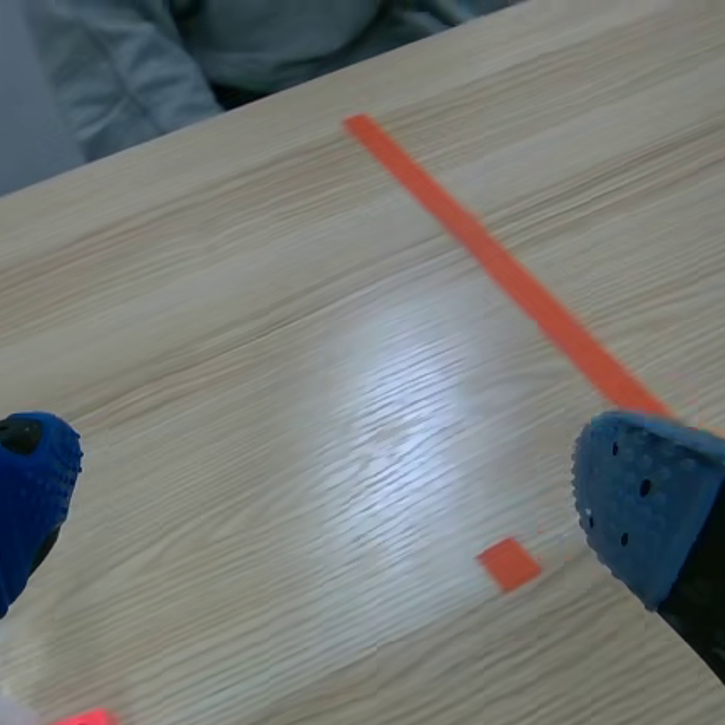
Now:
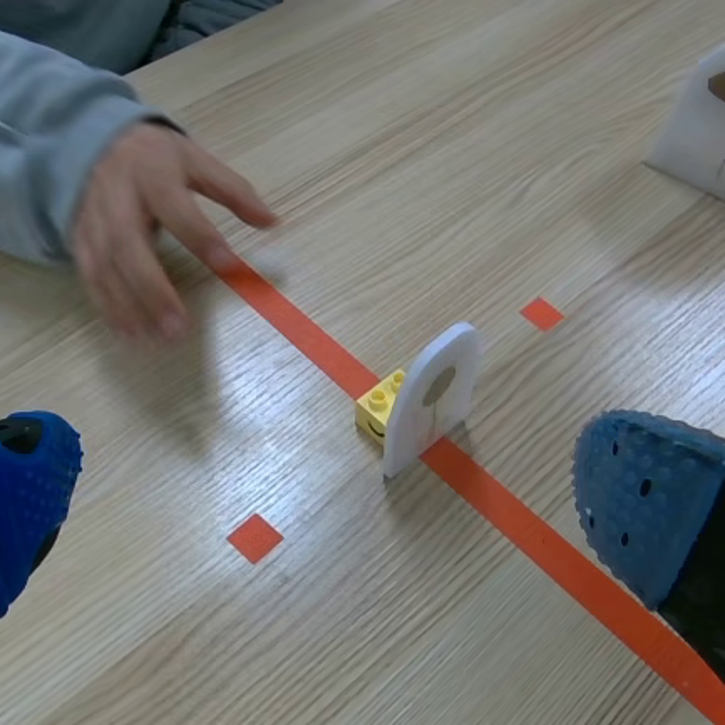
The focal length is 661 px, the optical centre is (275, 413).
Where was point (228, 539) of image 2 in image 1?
[478, 559]
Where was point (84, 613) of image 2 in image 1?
[314, 605]
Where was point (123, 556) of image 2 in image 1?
[360, 553]
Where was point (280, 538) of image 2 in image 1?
[538, 570]
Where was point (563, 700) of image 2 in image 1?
out of view
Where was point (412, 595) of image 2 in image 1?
[700, 671]
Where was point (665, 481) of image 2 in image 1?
on the gripper
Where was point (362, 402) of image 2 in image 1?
hidden
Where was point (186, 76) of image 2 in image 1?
[460, 55]
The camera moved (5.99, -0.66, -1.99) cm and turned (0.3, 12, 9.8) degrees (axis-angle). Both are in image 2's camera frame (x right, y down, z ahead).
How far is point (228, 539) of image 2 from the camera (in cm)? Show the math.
Match in image 1: (478, 559)
Lens distortion: small
Corrected for the turn = (478, 559) rotated by (-0.3, -12, -9.8) degrees = (355, 533)
Parallax in x = 355 − 228 = 127 px
Pixels from centre = 355 − 275 = 80 px
Depth = (focal length × move right − pixels from centre × move ahead) ÷ parallax = (661 × 5.99 − 80 × (-1.99)) ÷ 127 = (3959.39 − (-159.2)) ÷ 127 = 4118.59 ÷ 127 = 32.4 cm
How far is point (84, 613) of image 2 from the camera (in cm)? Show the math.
Match in image 1: (314, 605)
Lens distortion: small
Corrected for the turn = (314, 605) rotated by (-0.3, -12, -9.8) degrees = (208, 612)
Parallax in x = 208 − 84 = 124 px
Pixels from centre = 208 − 275 = -67 px
Depth = (focal length × move right − pixels from centre × move ahead) ÷ parallax = (661 × 5.99 − (-67) × (-1.99)) ÷ 124 = (3959.39 − 133.33) ÷ 124 = 3826.06 ÷ 124 = 30.9 cm
